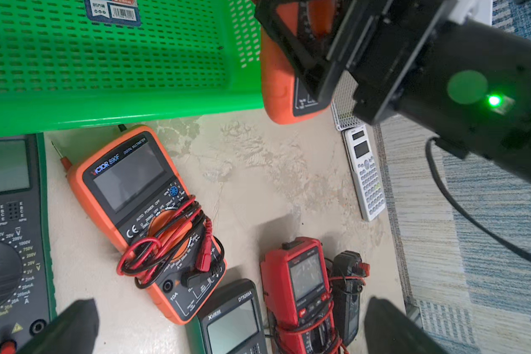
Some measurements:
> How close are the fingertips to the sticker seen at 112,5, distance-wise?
29.3 centimeters
